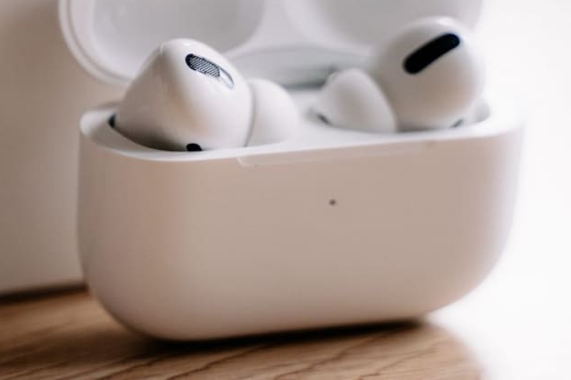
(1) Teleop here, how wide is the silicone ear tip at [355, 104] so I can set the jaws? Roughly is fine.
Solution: Approx. 1 cm.
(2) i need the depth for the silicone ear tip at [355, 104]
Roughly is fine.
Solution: Approx. 25 cm.
